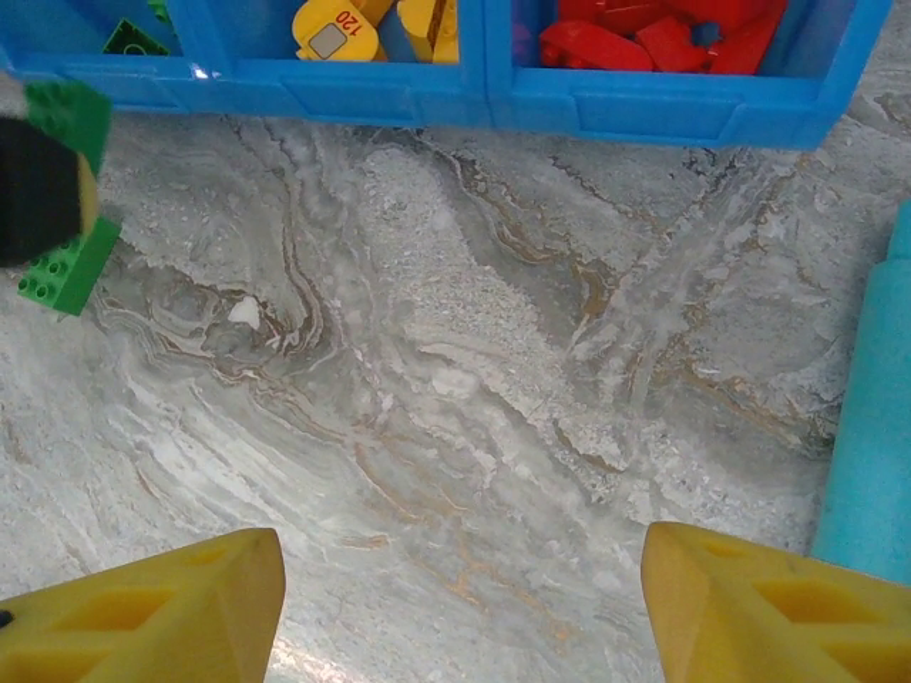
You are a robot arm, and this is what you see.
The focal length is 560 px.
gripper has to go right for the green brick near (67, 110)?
Nope.
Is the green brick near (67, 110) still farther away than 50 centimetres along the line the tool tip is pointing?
Nope.
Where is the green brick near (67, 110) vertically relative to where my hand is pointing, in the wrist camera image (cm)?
6.0 up
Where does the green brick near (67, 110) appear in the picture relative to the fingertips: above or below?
Above.
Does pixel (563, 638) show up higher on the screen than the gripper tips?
Nope.
